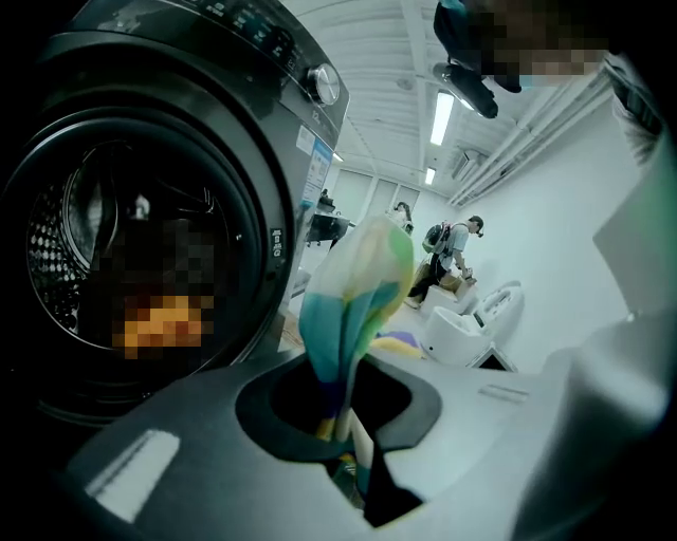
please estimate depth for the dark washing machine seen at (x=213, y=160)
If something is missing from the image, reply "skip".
122 mm.
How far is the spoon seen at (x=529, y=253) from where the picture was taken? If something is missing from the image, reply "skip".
skip
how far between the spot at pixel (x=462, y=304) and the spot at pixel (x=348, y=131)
4116 mm.
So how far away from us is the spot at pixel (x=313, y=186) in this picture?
256 mm.
